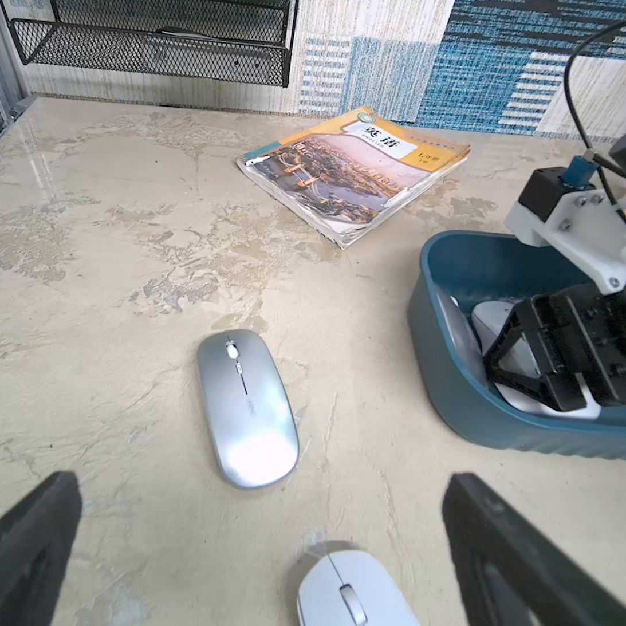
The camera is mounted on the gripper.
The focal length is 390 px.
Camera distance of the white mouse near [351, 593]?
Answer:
196 mm
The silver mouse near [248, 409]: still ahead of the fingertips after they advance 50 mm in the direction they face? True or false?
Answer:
true
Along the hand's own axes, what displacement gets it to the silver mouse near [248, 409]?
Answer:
left by 13 mm / down by 102 mm / forward by 125 mm
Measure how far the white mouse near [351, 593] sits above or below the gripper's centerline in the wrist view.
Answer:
down by 137 mm
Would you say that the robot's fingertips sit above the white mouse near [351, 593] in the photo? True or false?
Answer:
true
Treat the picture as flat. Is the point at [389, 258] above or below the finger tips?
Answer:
above
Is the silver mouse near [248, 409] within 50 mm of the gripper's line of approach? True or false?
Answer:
false
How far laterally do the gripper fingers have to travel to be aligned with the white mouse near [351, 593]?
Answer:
right by 43 mm
